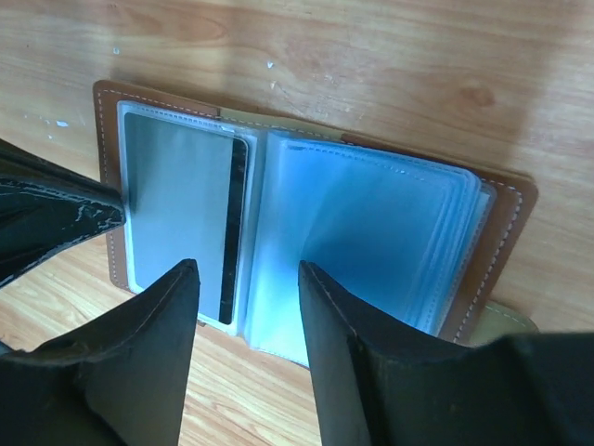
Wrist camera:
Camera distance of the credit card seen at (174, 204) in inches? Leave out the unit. 6.5
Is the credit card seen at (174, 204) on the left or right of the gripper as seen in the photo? left
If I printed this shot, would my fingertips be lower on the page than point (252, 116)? yes
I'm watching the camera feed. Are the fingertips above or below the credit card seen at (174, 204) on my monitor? below
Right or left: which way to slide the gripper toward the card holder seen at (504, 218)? right
